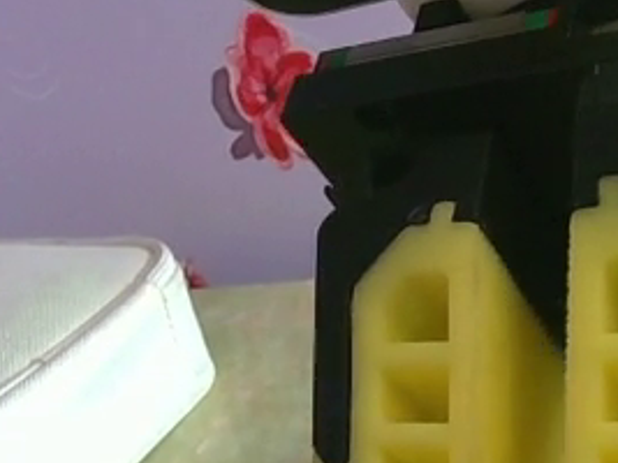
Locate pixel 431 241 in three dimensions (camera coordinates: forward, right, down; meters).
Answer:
(0.124, 0.017, 0.001)

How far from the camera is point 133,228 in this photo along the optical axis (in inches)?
31.64

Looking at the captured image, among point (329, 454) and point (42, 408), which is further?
point (42, 408)

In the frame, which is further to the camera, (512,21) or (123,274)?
(123,274)

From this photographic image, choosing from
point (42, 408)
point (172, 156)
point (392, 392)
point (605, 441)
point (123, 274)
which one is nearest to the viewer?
point (605, 441)

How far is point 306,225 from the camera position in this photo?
2.479 ft

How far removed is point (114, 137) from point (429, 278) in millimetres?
676

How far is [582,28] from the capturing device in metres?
0.127

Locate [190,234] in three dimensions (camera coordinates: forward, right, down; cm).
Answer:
(78.9, -9.5, 0.4)

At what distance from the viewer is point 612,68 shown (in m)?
0.117

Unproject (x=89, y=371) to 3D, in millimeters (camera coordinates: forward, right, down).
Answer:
(494, -112, 74)

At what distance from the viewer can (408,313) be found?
0.126 metres

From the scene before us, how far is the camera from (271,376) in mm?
591

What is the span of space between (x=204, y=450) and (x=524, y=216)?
1.400 ft

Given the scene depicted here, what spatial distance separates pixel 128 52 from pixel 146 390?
0.308m

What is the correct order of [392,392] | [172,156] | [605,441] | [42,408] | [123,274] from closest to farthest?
[605,441], [392,392], [42,408], [123,274], [172,156]

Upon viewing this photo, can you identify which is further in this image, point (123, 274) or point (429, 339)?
point (123, 274)

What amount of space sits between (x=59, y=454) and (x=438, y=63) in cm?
39.3

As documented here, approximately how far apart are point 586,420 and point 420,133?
0.054 meters

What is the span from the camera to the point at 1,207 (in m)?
0.831

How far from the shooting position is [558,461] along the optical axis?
0.131m

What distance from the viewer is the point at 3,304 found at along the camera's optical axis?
21.40 inches

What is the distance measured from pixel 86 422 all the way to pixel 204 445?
0.074 metres
